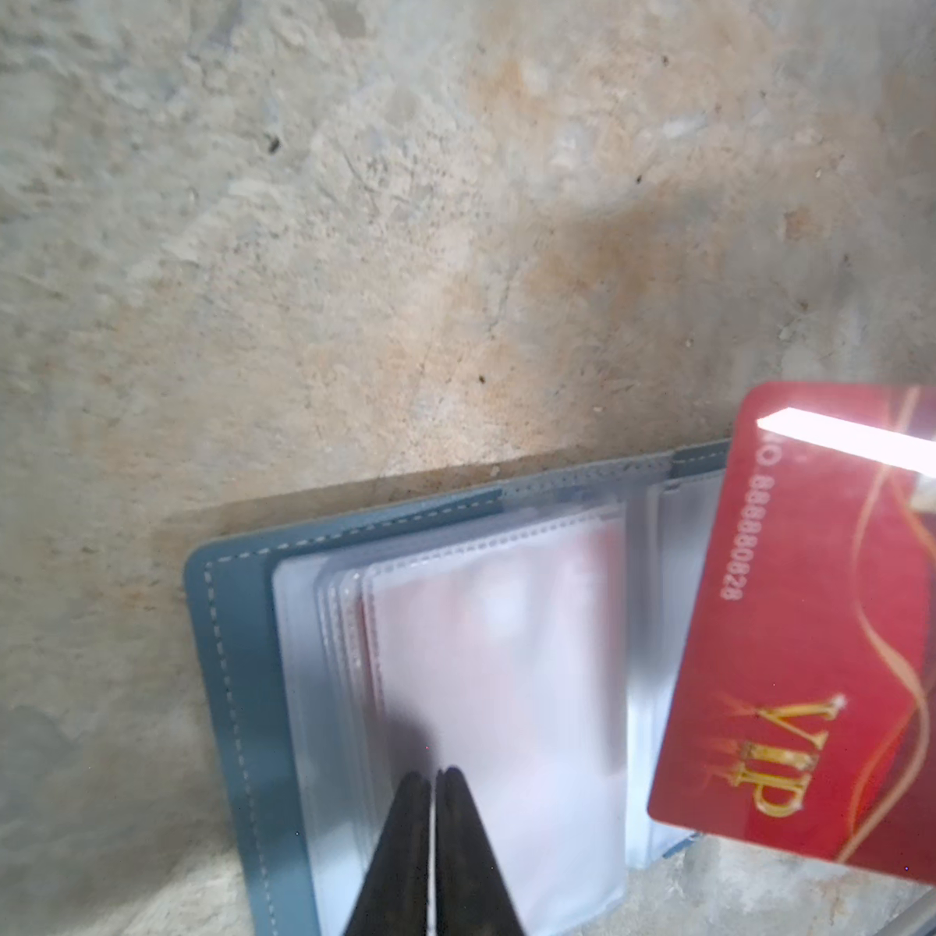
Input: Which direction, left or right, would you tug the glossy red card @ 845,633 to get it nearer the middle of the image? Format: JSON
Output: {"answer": "left"}
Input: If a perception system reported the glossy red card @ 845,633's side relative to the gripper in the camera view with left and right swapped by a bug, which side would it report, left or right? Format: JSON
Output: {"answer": "left"}
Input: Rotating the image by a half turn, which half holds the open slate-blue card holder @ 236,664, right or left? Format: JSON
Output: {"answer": "right"}
